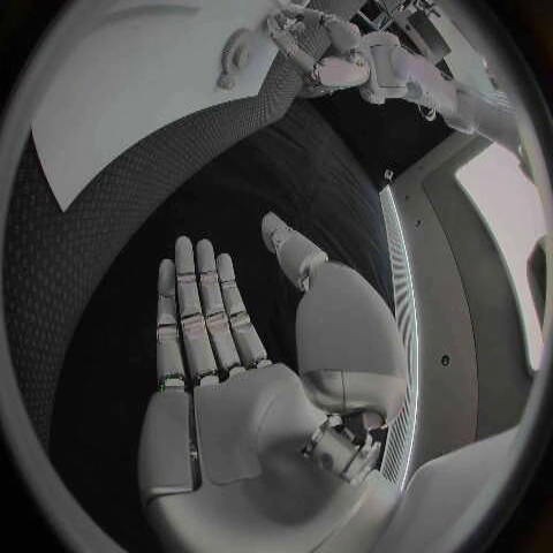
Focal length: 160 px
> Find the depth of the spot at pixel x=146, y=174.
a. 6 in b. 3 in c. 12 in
a. 6 in
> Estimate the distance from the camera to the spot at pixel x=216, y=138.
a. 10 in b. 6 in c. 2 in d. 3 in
a. 10 in
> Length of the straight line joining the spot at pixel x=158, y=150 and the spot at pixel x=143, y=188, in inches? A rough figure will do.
2 in
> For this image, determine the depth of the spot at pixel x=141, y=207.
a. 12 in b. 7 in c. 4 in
b. 7 in
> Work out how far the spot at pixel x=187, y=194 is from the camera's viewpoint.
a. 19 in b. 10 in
b. 10 in
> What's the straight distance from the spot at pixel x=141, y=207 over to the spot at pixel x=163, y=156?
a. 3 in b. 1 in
a. 3 in
